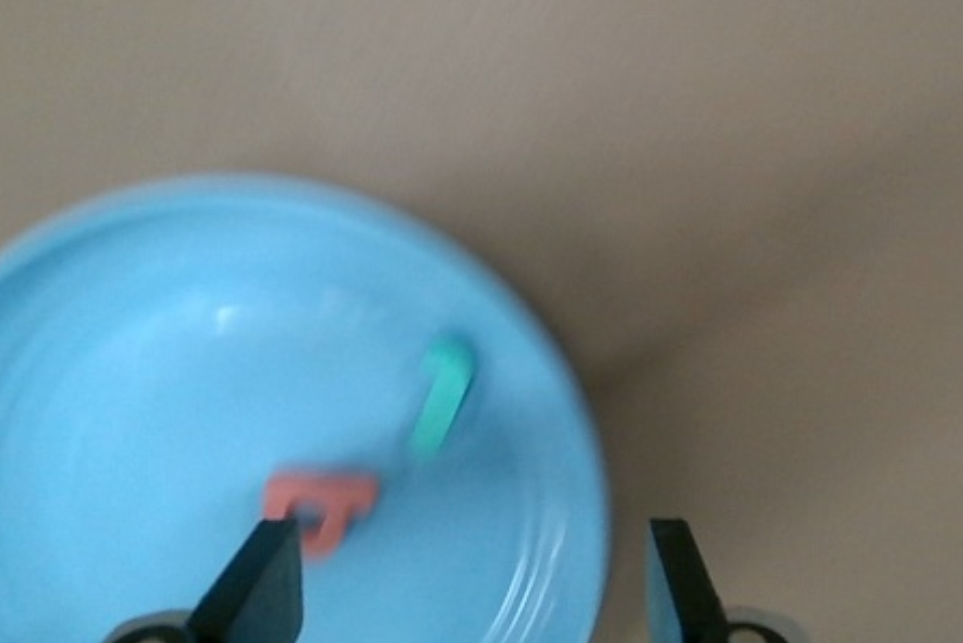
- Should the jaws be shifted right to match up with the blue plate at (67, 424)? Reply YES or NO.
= NO
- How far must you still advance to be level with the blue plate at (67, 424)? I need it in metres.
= 0.071
